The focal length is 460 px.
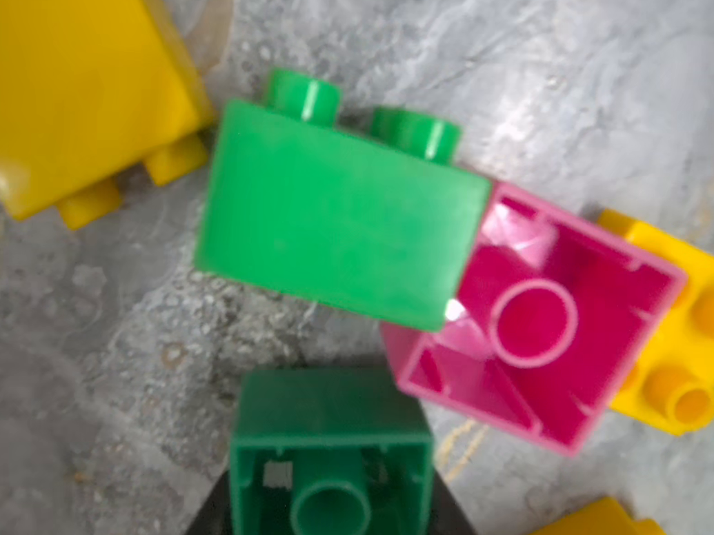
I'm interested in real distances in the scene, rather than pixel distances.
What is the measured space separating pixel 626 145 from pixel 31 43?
99mm

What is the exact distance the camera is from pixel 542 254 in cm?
9.0

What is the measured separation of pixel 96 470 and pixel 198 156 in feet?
0.227

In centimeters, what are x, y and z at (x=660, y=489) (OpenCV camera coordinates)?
(6.9, 4.7, 11.5)

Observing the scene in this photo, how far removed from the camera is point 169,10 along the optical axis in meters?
0.072

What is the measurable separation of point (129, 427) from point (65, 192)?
52 mm

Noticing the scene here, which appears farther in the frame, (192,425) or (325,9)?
(192,425)

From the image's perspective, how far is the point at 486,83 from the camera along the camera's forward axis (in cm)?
8.1

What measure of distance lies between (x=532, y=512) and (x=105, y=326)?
0.101 meters

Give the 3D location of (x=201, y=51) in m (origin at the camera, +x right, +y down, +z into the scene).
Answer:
(-0.027, -0.034, 0.074)

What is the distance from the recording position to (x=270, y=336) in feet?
0.303

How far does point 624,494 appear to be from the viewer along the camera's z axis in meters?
0.114

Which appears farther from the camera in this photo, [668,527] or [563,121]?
[668,527]

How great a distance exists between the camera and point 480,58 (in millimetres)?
80

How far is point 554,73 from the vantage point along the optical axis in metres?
0.082

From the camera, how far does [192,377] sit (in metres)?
0.093

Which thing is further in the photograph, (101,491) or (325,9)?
(101,491)

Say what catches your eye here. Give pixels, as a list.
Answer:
- dark green lego (328, 511)
